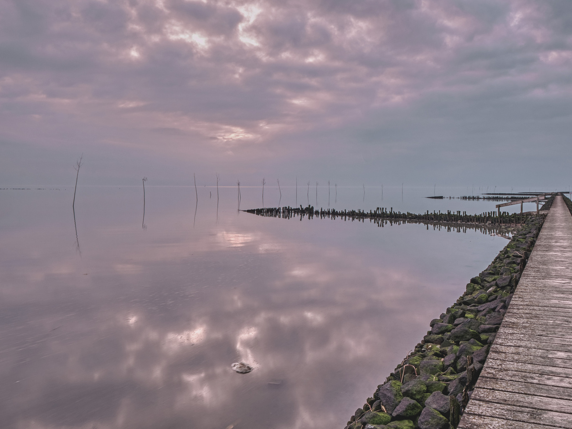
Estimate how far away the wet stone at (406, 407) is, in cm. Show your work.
Endpoints: (411, 398), (395, 419)
Physical span: about 32.3 cm
Apparent span = sqrt((411 - 395)^2 + (419 - 398)^2) = 26 px
Focal length: about 370 px
Depth = focal length * physical span / apparent span = 370 * 32.3 / 26 = 459.7 cm
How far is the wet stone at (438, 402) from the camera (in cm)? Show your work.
Endpoints: (425, 400), (449, 411)
Physical span: about 31.0 cm
Apparent span = sqrt((449 - 425)^2 + (411 - 400)^2) = 26 px
Depth = focal length * physical span / apparent span = 370 * 31.0 / 26 = 441.2 cm
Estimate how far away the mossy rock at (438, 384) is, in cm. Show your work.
Endpoints: (425, 383), (448, 383)
Physical span: about 31.8 cm
Apparent span = 448 - 425 = 23 px
Depth = focal length * physical span / apparent span = 370 * 31.8 / 23 = 511.6 cm
